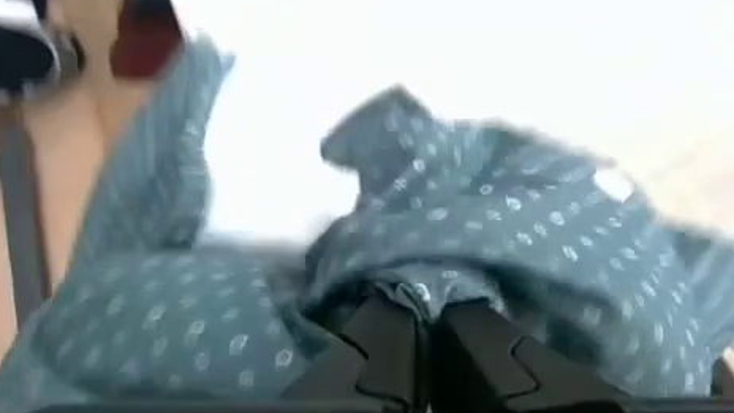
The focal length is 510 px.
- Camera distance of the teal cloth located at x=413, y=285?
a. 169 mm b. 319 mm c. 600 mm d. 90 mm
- d
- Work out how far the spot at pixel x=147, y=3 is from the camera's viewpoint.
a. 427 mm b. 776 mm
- a
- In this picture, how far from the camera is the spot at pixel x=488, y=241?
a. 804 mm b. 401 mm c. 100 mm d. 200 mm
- c
